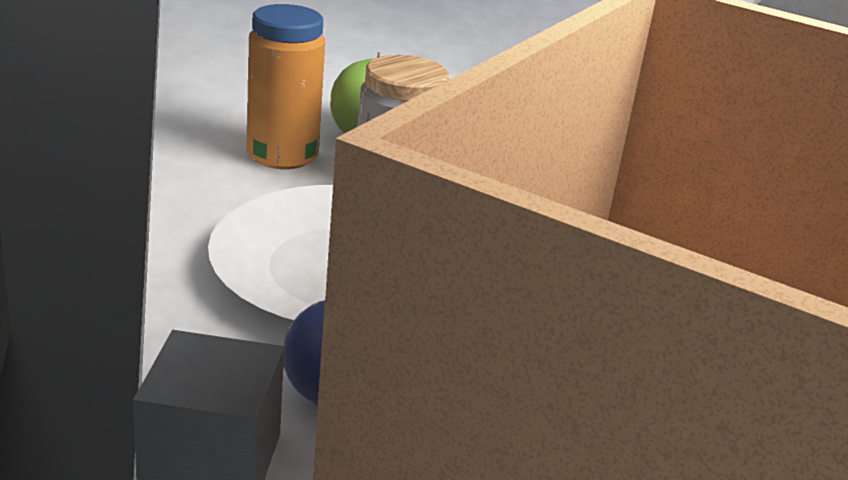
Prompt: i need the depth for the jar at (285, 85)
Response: roughly 879 millimeters

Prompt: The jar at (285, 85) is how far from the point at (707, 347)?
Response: roughly 547 millimeters

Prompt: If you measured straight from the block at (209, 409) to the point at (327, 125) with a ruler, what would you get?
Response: roughly 513 millimeters

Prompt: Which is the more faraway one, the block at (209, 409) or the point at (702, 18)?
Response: the point at (702, 18)

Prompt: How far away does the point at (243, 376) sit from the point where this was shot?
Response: roughly 567 millimeters

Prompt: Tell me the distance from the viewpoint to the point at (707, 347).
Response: roughly 411 millimeters

